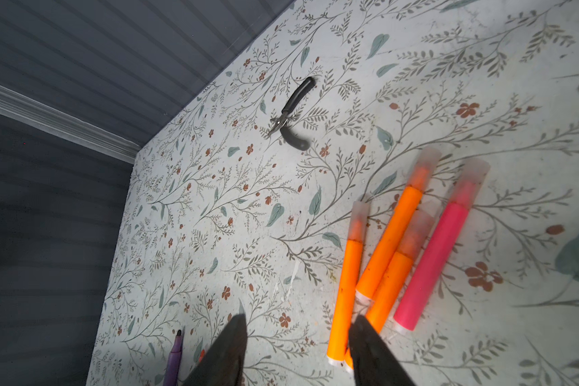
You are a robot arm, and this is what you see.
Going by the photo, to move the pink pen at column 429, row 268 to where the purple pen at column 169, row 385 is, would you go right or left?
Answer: left
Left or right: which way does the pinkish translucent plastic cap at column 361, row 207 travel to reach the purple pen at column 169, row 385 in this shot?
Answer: left
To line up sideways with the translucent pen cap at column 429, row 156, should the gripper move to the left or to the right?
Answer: right
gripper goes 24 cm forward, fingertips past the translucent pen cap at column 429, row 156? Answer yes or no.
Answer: Yes
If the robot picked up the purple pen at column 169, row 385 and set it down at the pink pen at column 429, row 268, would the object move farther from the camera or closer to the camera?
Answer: closer
